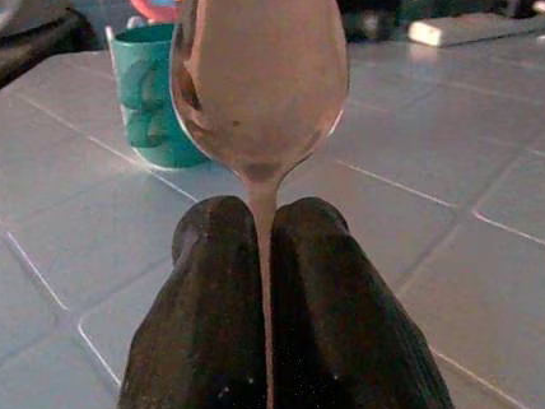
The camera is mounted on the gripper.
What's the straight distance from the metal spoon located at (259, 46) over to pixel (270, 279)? about 5.4 cm
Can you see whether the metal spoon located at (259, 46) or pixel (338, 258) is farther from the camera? the metal spoon located at (259, 46)
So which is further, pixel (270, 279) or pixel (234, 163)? pixel (234, 163)
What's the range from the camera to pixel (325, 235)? about 8.1 cm
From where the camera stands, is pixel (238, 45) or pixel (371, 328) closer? pixel (371, 328)
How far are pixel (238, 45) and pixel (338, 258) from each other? about 6.2 cm
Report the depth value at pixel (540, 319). about 22.5 cm
